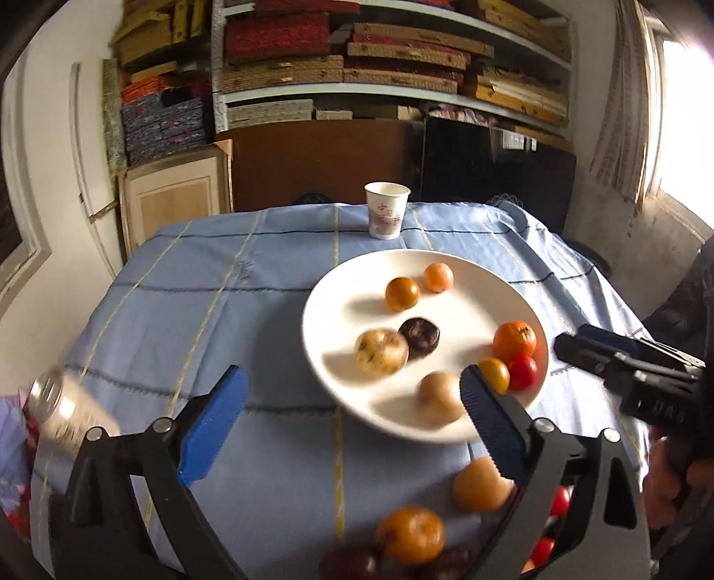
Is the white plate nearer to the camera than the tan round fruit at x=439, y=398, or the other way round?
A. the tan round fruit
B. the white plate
A
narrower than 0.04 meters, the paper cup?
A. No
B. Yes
A
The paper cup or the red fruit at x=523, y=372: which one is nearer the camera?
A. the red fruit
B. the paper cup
A
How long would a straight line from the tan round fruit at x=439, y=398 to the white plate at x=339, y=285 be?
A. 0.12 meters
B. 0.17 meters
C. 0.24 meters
B
